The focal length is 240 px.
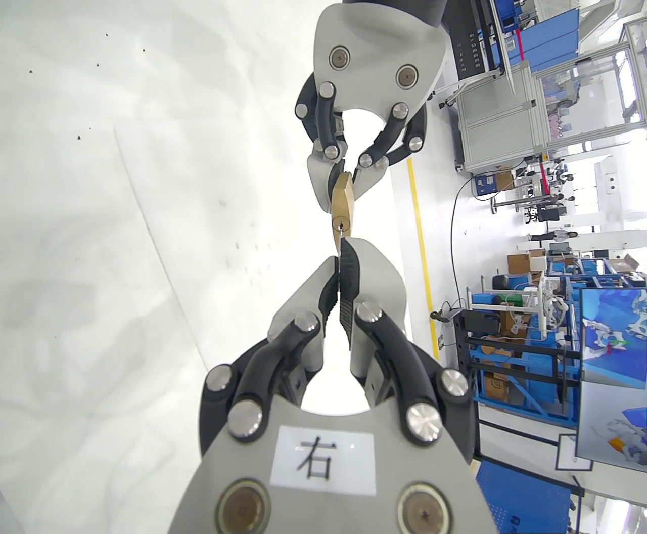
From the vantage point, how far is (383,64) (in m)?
0.14

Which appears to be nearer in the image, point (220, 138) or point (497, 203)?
point (220, 138)

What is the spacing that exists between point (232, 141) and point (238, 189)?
0.188 feet

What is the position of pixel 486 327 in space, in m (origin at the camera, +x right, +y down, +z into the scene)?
(1.427, 0.648, 2.102)

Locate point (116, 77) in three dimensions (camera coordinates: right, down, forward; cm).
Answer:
(-20.2, -17.0, 20.7)

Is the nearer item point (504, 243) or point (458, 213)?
point (458, 213)

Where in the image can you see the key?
(343, 233)

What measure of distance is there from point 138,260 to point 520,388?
3.33 meters

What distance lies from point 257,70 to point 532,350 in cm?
264.5

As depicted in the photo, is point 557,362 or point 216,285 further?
point 557,362

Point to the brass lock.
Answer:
[343, 198]

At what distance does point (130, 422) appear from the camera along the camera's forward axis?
204 mm

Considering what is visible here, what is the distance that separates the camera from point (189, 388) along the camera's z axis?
23.9 cm

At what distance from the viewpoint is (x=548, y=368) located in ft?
6.75

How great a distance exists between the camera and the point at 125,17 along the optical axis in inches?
8.24

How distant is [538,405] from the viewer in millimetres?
2224

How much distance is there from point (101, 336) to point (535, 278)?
623.2 cm

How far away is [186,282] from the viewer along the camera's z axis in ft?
0.80

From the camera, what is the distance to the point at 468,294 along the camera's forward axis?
291.9 centimetres
